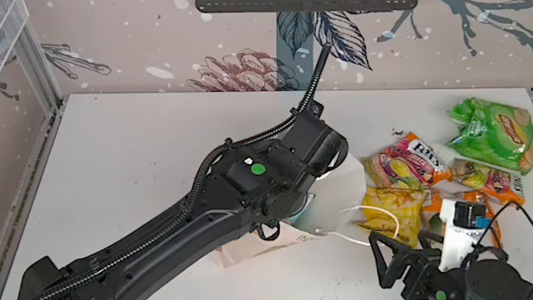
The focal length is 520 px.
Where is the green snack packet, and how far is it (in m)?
(502, 133), 1.043 m
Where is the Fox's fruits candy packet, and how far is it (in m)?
(412, 162), 1.062 m
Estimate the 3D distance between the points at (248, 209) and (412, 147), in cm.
65.8
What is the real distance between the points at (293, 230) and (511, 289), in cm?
30.1
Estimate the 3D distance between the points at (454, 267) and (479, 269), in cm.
8.3
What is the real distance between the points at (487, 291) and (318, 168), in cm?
22.5
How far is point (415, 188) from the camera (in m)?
1.026
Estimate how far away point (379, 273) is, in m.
0.680
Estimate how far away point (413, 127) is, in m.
1.147
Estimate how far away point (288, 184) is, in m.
0.554
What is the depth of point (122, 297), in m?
0.447
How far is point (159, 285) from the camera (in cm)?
48.6
